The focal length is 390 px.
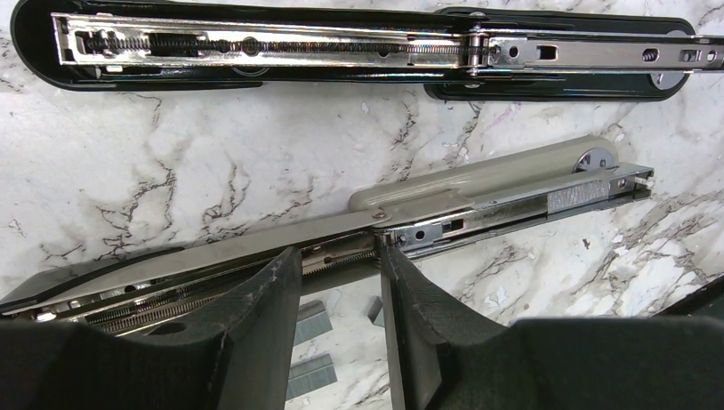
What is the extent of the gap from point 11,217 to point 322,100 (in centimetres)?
12.1

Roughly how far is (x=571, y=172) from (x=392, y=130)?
0.317 ft

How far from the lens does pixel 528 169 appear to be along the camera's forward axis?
0.617ft

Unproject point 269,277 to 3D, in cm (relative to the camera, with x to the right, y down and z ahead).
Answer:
(-2.5, 2.0, 10.6)

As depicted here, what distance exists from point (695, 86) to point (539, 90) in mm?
121

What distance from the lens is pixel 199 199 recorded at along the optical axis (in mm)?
155

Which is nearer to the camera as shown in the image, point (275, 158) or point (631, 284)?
point (275, 158)

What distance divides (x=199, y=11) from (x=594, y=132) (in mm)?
200

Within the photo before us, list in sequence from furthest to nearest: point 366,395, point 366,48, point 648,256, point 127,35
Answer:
point 648,256 > point 366,395 > point 366,48 > point 127,35

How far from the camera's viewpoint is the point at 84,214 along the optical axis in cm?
14.3

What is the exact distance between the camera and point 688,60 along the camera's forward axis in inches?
6.96

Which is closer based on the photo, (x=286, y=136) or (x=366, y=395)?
(x=286, y=136)

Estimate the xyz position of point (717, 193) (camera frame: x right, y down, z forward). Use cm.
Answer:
(24.2, -0.8, 26.0)

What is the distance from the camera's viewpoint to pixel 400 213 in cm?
16.3

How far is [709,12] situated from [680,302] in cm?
20.1

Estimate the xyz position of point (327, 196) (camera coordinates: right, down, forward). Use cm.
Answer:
(-1.5, -0.4, 17.2)

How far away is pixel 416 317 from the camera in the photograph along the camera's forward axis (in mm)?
81

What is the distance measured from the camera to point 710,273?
0.287 m

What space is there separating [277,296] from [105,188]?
91mm

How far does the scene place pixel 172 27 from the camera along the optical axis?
11.2 cm

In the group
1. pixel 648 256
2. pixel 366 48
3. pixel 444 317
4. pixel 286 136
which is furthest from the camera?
pixel 648 256

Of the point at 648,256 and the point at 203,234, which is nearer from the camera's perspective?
the point at 203,234

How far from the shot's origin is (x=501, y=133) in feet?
0.624
